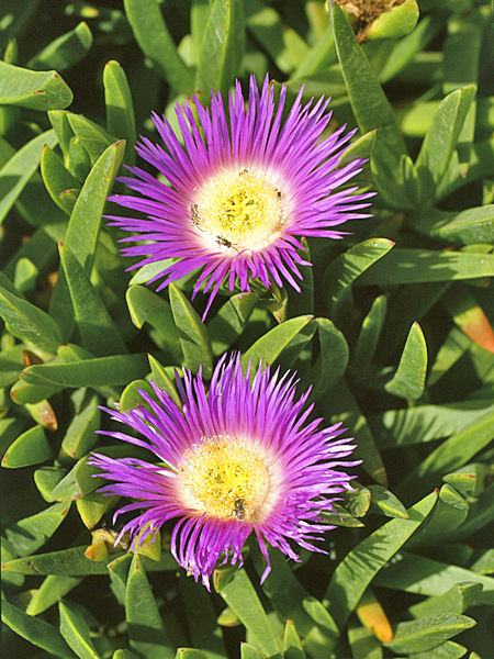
The real width of the yellow flower center at pixel [239, 210] is roughly 1 in.
The distance between the lens and the green succulent leaf at pixel [367, 566] is 11 in.
From the lens, the yellow flower center at pixel [239, 210] is about 13 in away.
